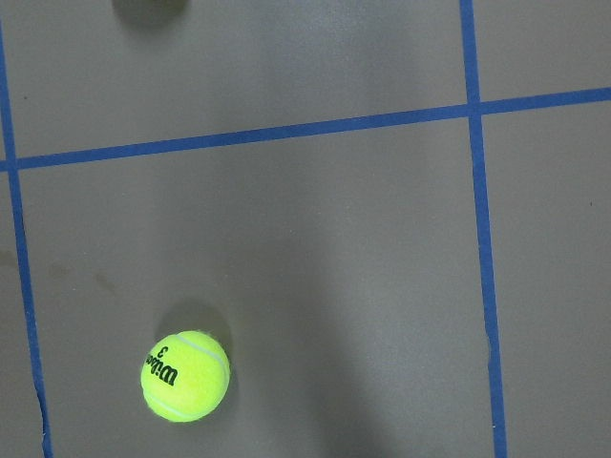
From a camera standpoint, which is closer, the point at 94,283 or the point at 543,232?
the point at 543,232

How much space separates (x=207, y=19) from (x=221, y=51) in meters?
0.029

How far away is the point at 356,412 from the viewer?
0.378 metres

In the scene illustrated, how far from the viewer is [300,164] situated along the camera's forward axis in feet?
1.216

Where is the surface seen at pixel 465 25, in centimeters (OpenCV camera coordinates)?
(12.7, -16.1, 35.0)

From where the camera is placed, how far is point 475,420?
36.8 centimetres

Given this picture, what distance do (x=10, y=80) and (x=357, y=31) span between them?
311 millimetres

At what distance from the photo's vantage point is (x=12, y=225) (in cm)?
40.1

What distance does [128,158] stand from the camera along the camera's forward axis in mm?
386

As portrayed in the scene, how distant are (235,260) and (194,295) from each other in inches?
1.92

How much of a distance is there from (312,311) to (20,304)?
270 millimetres

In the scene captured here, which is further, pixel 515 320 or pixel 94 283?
pixel 94 283

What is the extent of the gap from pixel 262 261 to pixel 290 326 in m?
0.061

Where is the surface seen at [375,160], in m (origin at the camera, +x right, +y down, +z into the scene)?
(0.058, -0.055, 0.364)

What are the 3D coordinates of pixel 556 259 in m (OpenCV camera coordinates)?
(0.201, 0.025, 0.354)

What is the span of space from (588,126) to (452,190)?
0.375 feet

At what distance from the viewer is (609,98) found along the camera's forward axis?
0.342 meters

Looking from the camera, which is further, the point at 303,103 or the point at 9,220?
the point at 9,220

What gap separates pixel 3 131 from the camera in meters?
0.397

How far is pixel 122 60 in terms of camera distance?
15.02 inches

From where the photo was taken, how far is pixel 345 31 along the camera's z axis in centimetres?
36.0
